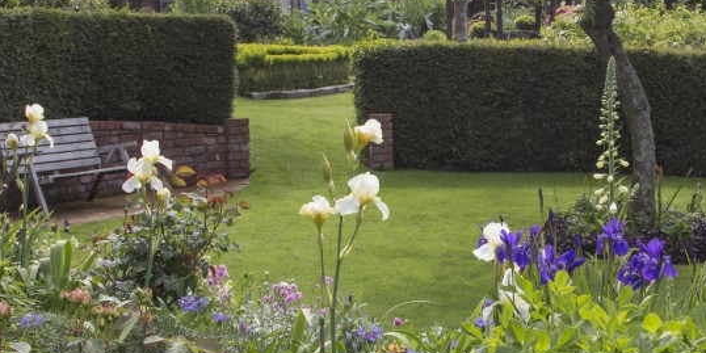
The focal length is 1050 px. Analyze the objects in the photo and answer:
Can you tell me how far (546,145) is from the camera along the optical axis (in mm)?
13232

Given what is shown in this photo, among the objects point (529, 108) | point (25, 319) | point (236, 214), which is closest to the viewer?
point (25, 319)

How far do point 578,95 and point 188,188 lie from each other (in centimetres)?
491

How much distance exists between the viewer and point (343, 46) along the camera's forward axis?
956 inches

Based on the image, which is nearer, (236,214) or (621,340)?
(621,340)

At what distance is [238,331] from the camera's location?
12.5 ft

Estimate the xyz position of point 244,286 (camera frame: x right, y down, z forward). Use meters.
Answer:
(-0.48, 0.49, 4.69)

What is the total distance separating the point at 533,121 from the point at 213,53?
13.3 feet

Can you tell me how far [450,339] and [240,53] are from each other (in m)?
16.8

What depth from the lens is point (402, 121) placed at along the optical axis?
1331 cm

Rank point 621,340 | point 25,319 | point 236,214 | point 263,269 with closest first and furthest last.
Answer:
point 621,340
point 25,319
point 236,214
point 263,269

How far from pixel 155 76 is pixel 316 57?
8117 millimetres

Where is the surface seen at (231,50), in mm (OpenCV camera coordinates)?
(-1512, -1570, 13192)

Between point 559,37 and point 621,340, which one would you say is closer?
point 621,340

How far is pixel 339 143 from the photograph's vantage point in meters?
14.0

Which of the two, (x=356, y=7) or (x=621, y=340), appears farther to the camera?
(x=356, y=7)

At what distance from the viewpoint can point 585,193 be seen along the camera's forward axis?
9239mm

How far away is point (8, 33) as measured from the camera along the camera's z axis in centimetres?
1073

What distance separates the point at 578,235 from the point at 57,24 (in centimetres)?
875

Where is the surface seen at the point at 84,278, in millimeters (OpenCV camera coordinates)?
(-1173, 448, 4625)

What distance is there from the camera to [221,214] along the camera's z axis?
5051mm

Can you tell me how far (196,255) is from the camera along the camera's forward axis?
16.0 ft

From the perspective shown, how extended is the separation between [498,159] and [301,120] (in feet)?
11.9
